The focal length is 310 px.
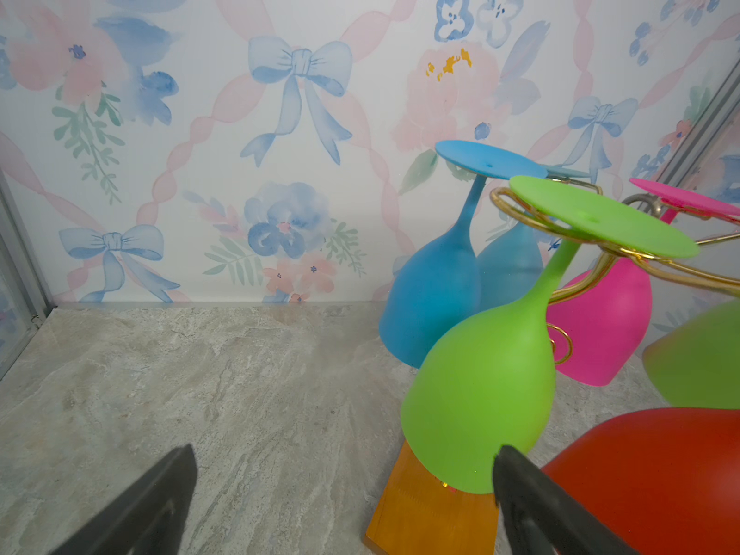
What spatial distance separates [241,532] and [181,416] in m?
0.152

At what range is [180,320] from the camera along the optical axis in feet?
1.618

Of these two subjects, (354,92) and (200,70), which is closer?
(200,70)

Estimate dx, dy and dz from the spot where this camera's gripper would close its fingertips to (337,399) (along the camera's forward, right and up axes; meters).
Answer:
(0.356, -0.040, -0.114)

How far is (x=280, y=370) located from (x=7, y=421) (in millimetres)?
313

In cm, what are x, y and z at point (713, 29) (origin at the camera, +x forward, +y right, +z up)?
(59.9, 58.1, 39.4)

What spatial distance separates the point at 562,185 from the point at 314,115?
397mm

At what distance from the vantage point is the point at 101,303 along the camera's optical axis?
0.496 m

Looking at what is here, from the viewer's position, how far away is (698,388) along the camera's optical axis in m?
0.252

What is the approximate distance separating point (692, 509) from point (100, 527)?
0.736 ft

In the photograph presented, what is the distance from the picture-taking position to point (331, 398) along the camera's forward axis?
0.445m

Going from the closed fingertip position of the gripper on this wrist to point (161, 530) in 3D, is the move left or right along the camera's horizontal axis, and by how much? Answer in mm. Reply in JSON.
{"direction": "left", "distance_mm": 44}

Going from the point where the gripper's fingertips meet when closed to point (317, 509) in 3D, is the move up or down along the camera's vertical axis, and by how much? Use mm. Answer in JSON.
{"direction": "down", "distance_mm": 184}

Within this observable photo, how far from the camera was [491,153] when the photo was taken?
0.238 metres

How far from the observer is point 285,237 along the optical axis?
0.554 m

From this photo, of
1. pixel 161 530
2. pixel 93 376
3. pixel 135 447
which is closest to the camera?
pixel 161 530

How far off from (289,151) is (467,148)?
33.5cm

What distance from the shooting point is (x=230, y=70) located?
1.345 feet

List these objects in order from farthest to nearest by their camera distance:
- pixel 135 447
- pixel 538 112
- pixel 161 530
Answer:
pixel 538 112, pixel 135 447, pixel 161 530

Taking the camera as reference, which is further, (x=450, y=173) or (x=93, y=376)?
(x=450, y=173)

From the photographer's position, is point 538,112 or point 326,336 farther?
point 538,112

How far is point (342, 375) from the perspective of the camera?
0.485 m

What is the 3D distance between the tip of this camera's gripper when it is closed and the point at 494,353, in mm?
116

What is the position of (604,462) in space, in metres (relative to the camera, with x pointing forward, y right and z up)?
(0.180, 0.127, -0.095)

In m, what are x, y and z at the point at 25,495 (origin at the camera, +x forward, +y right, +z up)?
(0.271, -0.340, -0.200)

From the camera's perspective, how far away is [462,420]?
0.185 metres

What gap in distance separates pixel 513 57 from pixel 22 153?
0.719 metres
